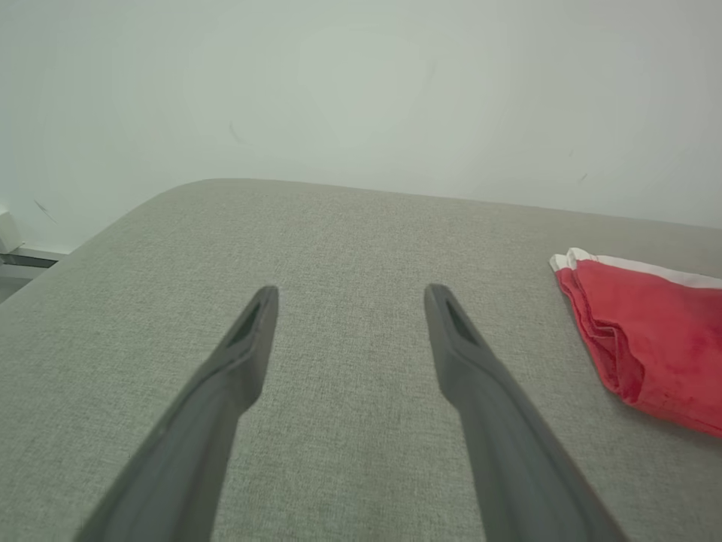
Point [632, 263] sits 32.4 centimeters from the camera.
The picture puts point [514, 172] at a depth of 61.7 centimeters.
In camera coordinates, point [404, 113] has a depth of 59.0 centimeters.
Taking depth into account, point [553, 19] and point [632, 263] are 38.6 centimeters apart.
Of point [81, 494] and point [118, 382], the one with the larger depth is point [118, 382].
The z-distance from the camera to point [553, 19] is 50.9 centimeters.
Point [386, 342] lies at roughly 24.5 centimeters from the camera.
The distance of point [386, 342] from point [514, 172] is about 49.0 centimeters.
